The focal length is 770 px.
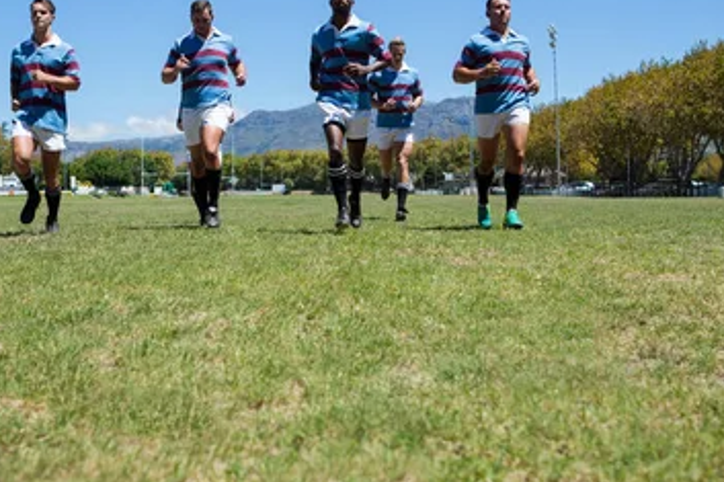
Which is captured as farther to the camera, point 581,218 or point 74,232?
point 581,218

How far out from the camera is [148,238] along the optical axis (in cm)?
753

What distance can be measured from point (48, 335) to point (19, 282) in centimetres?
146

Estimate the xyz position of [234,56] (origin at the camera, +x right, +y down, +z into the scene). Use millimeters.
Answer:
(-1534, -2225, 9105)

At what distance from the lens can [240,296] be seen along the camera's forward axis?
4.31m

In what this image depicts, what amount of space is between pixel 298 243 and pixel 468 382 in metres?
4.19

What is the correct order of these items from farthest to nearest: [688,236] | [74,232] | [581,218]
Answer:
1. [581,218]
2. [74,232]
3. [688,236]

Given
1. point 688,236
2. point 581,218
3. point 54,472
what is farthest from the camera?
point 581,218

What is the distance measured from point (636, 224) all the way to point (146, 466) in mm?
8126

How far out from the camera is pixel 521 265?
5343 millimetres

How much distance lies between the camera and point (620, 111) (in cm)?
6018

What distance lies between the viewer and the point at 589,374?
117 inches

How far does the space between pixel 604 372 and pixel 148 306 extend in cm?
228

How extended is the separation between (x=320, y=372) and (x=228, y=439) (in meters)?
0.67

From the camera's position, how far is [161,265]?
5.37 m

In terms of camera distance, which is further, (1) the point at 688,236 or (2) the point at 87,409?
(1) the point at 688,236

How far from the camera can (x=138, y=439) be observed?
7.65 ft

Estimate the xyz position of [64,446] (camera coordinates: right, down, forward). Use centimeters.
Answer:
(-87, 60, 226)

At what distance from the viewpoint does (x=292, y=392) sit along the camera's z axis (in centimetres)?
277

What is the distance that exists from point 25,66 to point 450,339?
7045 mm

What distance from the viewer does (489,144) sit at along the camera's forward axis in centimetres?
923

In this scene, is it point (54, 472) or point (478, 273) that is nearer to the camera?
point (54, 472)

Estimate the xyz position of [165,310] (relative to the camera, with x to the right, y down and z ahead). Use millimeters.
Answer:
(-1016, 358, 3955)
